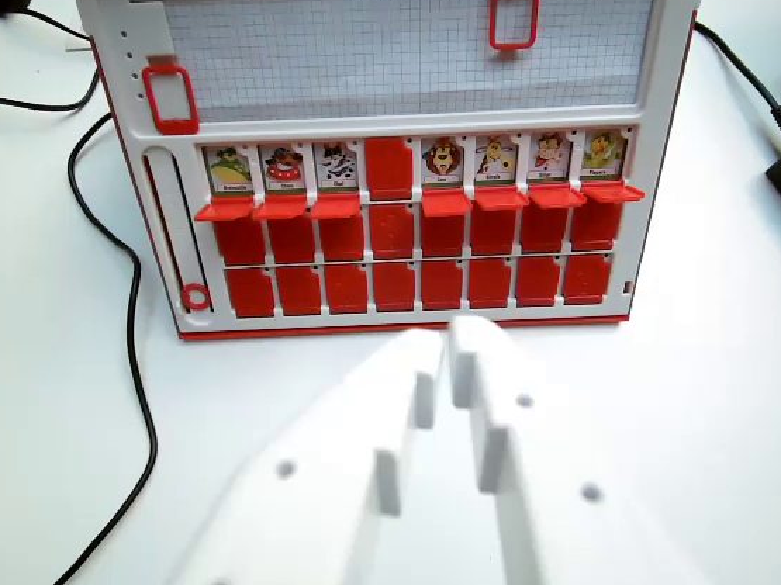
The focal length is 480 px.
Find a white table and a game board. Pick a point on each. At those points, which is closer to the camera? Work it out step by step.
White table: pixel (23, 349), depth ≈ 32.7 cm
Game board: pixel (403, 155), depth ≈ 27.7 cm
Depths: 27.7 < 32.7
Closer to the camera: game board
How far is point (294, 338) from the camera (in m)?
0.34
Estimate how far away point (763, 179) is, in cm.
37.0
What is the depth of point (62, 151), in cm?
38.3
